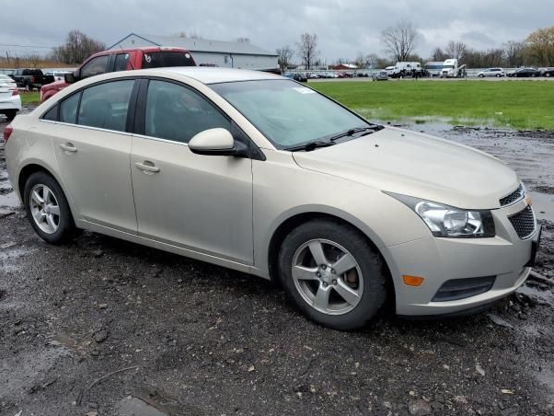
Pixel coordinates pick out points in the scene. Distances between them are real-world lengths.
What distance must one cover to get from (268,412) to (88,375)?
1.10m

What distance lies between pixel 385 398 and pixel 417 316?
582 mm

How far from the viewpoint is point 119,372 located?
3011mm

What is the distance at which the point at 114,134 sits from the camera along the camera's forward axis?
4305mm

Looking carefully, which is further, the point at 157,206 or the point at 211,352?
the point at 157,206

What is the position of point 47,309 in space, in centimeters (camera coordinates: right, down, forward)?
(-168, 74, 380)

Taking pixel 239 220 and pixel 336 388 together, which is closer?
pixel 336 388

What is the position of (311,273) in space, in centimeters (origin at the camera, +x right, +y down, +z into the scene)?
(23, 43, 337)

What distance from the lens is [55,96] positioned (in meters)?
5.04

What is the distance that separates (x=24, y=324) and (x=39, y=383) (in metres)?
0.80

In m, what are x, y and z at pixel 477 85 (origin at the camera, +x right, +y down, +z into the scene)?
(15.86, -9.73, 40.70)

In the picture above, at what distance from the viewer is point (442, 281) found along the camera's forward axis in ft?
9.74

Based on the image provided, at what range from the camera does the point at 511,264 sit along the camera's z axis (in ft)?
10.1

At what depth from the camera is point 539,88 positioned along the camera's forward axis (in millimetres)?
32301

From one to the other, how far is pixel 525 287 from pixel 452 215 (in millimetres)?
1518

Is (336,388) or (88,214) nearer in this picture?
(336,388)

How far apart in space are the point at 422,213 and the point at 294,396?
1238 mm

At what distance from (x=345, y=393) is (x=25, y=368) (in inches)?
73.9

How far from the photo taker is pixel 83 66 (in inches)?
530

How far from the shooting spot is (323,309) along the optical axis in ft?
11.1

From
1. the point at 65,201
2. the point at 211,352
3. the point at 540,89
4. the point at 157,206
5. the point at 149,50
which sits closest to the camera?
the point at 211,352

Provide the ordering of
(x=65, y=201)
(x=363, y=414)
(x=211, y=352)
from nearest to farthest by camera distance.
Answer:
(x=363, y=414), (x=211, y=352), (x=65, y=201)

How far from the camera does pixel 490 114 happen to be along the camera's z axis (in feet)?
56.2
